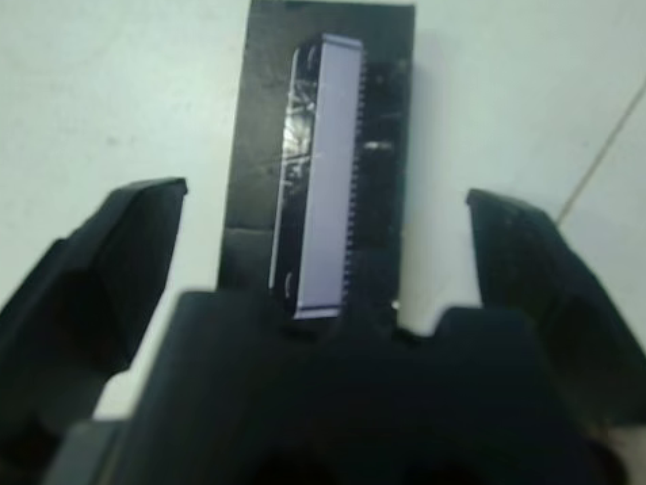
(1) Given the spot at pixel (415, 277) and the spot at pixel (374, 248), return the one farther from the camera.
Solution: spot at pixel (415, 277)
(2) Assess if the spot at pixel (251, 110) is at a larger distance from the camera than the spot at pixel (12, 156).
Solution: No.
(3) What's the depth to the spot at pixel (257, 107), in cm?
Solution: 11.8
